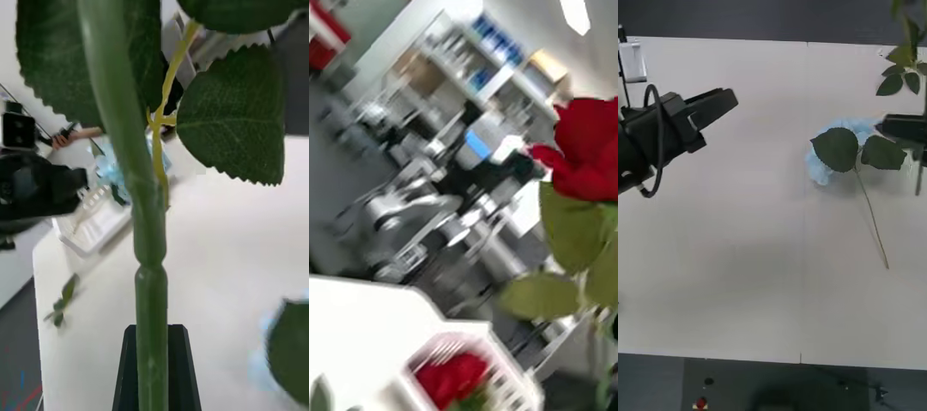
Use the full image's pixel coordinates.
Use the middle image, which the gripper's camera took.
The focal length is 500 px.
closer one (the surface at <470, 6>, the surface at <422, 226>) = surface at <422, 226>
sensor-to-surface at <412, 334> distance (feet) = 3.2
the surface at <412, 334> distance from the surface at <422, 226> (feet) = 5.0
